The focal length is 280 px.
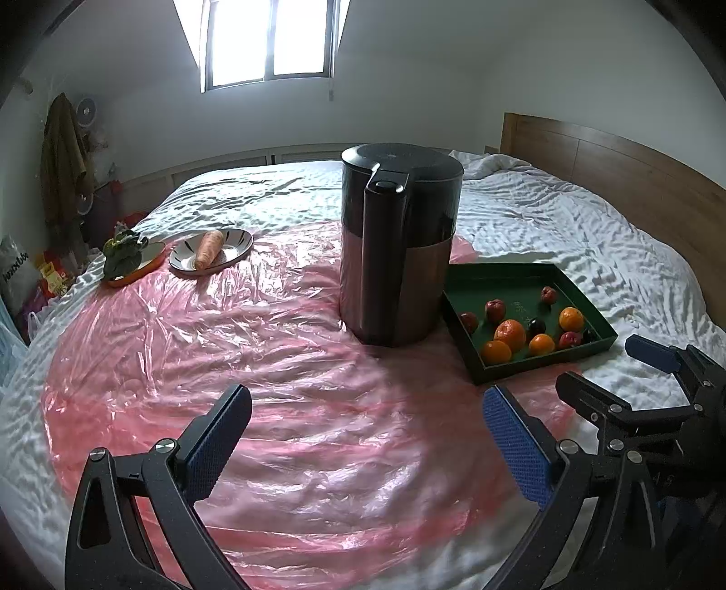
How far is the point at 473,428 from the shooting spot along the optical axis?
9.04 inches

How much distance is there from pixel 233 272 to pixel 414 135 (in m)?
1.899

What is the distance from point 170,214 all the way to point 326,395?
839 millimetres

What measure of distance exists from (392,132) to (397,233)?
1967 mm

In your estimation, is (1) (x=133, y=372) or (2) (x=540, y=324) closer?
(1) (x=133, y=372)

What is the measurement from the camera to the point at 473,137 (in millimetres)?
1846

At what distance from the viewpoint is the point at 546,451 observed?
0.200 ft

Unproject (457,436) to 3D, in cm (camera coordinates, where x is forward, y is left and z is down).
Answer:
(22.2, -8.3, 11.8)

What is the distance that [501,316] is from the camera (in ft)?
1.217

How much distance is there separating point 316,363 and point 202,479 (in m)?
0.239

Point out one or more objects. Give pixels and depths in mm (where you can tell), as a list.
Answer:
- leafy green vegetable [121,257]
- orange-rimmed plate [150,266]: 445 mm
- orange carrot [209,248]: 464 mm
- striped round plate [236,245]: 564 mm
- crinkled pink plastic sheet [227,345]: 313 mm

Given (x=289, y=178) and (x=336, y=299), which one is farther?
(x=289, y=178)

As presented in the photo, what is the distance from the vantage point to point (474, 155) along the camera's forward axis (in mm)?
1251

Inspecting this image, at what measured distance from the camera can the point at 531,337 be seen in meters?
0.353

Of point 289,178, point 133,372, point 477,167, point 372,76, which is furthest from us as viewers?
point 372,76

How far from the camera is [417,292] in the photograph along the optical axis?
1.013ft

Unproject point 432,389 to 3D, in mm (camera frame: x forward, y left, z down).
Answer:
(281, -71, 89)

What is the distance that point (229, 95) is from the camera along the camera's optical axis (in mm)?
1336
